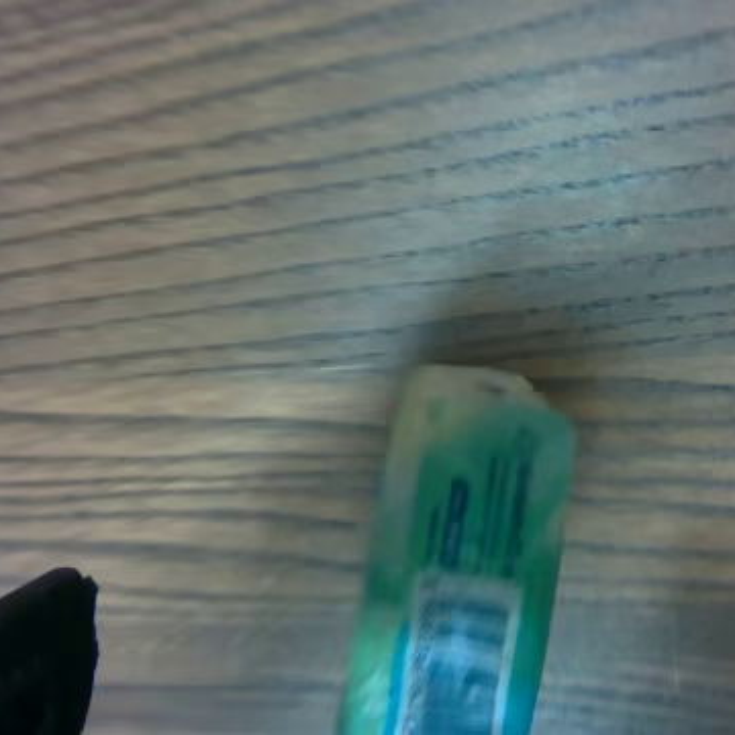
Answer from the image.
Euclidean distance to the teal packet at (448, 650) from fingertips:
0.8 cm.
